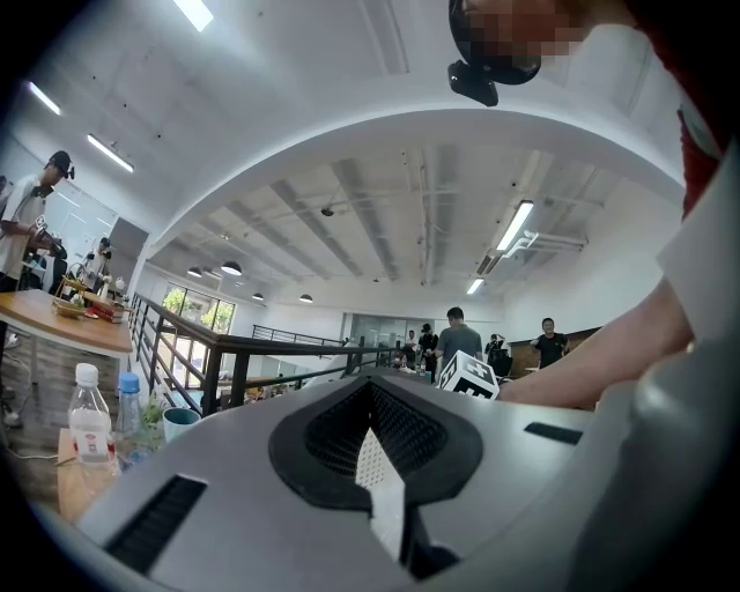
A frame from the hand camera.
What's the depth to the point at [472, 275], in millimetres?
about 4927 millimetres
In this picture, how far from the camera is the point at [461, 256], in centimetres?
about 410.2 centimetres
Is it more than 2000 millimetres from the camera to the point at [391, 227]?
yes
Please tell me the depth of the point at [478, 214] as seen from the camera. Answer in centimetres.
about 269.1 centimetres
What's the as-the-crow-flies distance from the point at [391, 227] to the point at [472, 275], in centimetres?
about 309.3 centimetres
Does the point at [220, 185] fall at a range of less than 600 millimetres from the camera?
no
